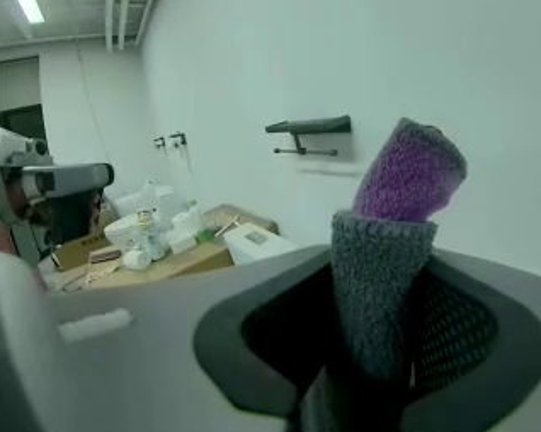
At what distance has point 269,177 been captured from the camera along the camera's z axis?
1.164 m

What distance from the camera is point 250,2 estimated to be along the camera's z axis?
81.6cm

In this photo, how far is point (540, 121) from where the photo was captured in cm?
25.9

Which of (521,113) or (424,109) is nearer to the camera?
(521,113)

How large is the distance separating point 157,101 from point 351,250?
3244 millimetres

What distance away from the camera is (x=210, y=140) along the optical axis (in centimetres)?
165.8

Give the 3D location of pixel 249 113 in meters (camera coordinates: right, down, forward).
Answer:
(-0.112, -0.434, 1.106)

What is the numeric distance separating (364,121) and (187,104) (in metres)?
1.596

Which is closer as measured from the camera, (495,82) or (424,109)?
(495,82)

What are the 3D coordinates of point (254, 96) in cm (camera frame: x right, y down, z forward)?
(-9.0, -47.6, 101.7)

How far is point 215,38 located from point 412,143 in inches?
56.34

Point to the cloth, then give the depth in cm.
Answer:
[410, 170], 7.5 cm

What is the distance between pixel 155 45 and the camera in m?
2.318

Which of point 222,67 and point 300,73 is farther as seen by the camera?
point 222,67

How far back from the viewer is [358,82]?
1.850 ft

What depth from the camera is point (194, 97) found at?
5.470ft

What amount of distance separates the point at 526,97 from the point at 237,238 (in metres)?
0.994

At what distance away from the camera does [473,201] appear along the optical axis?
450 mm
